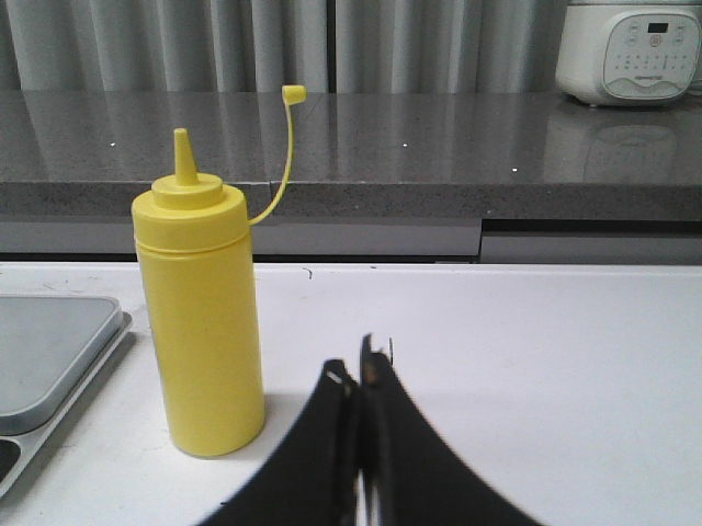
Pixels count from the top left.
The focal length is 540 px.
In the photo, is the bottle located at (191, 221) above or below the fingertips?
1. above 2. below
1
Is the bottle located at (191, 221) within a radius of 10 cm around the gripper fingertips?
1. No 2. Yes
1
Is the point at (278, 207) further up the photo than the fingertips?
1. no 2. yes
2
